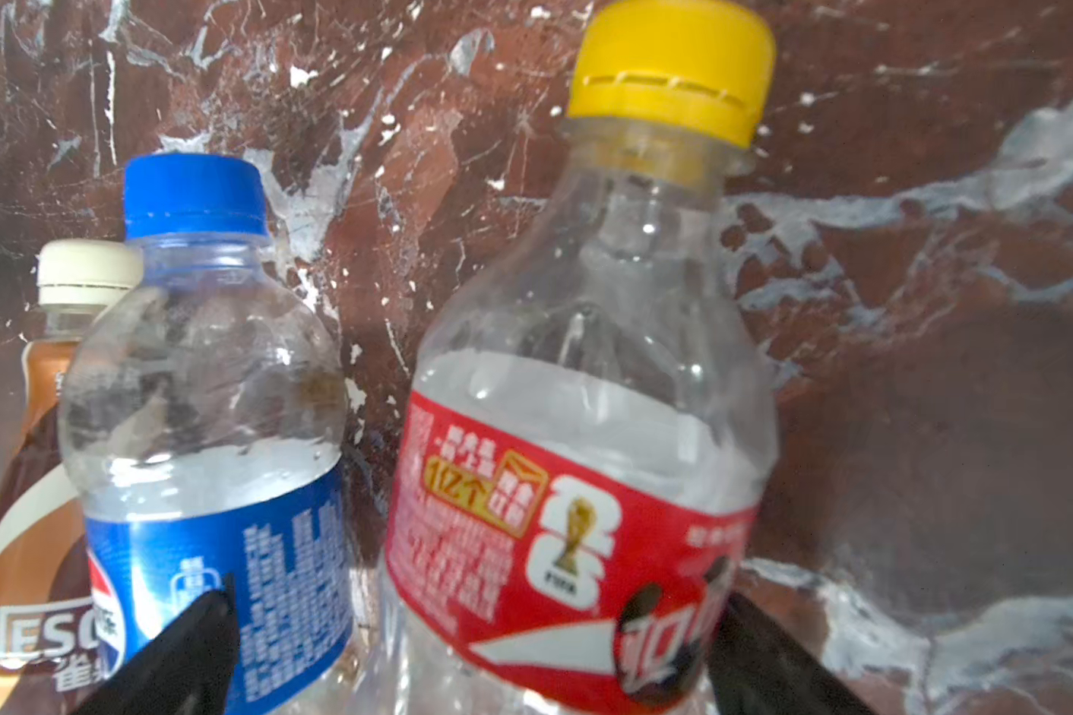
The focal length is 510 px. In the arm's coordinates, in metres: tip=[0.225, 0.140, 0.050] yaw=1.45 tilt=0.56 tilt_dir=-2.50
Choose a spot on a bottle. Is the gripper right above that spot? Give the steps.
Bottle: at (202, 417)
Spot straight below the gripper: (458, 614)
Gap right in the image ~ -0.048 m
Gap up in the image ~ 0.033 m
Image right, in the arm's axes = (cos(yaw), sin(yaw)) = (cos(1.45), sin(1.45)) = (0.121, 0.993)
Image up, in the arm's axes = (-sin(yaw), cos(yaw)) = (-0.993, 0.121)
Move = gap right * image right + gap up * image up = -0.048 * (0.121, 0.993) + 0.033 * (-0.993, 0.121) = (-0.039, -0.044) m
Target = tip + move = (0.225, 0.140) + (-0.039, -0.044) = (0.186, 0.096) m
Distance to move = sqrt((-0.039)**2 + (-0.044)**2) = 0.059 m
Lined up (within 0.02 m)? 0.059 >= 0.02, so no
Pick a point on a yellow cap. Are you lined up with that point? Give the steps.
Yellow cap: at (678, 53)
Spot straight below the gripper: (458, 614)
Gap right in the image ~ 0.035 m
Gap up in the image ~ 0.088 m
Image right, in the arm's axes = (cos(yaw), sin(yaw)) = (cos(1.45), sin(1.45)) = (0.121, 0.993)
Image up, in the arm's axes = (-sin(yaw), cos(yaw)) = (-0.993, 0.121)
Move = gap right * image right + gap up * image up = 0.035 * (0.121, 0.993) + 0.088 * (-0.993, 0.121) = (-0.083, 0.045) m
Target = tip + move = (0.225, 0.140) + (-0.083, 0.045) = (0.142, 0.185) m
Distance to move = sqrt((-0.083)**2 + 0.045**2) = 0.094 m
Lined up (within 0.02 m)? 0.094 >= 0.02, so no
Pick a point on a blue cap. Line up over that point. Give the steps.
Blue cap: at (187, 192)
Spot straight below the gripper: (458, 614)
Gap right in the image ~ -0.062 m
Gap up in the image ~ 0.075 m
Image right, in the arm's axes = (cos(yaw), sin(yaw)) = (cos(1.45), sin(1.45)) = (0.121, 0.993)
Image up, in the arm's axes = (-sin(yaw), cos(yaw)) = (-0.993, 0.121)
Move = gap right * image right + gap up * image up = -0.062 * (0.121, 0.993) + 0.075 * (-0.993, 0.121) = (-0.082, -0.052) m
Target = tip + move = (0.225, 0.140) + (-0.082, -0.052) = (0.143, 0.088) m
Distance to move = sqrt((-0.082)**2 + (-0.052)**2) = 0.097 m
Lined up before moving (within 0.02 m)? 0.097 >= 0.02, so no
